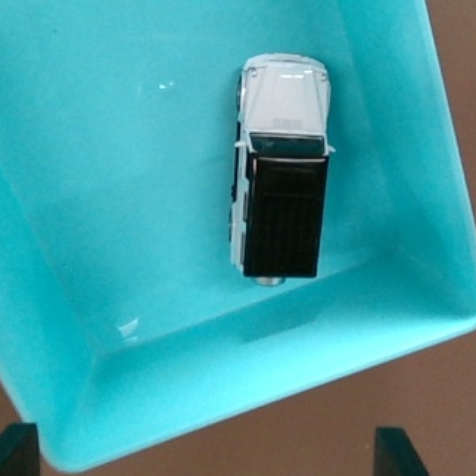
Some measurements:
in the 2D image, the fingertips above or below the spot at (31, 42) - below
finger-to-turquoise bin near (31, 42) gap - 10 inches
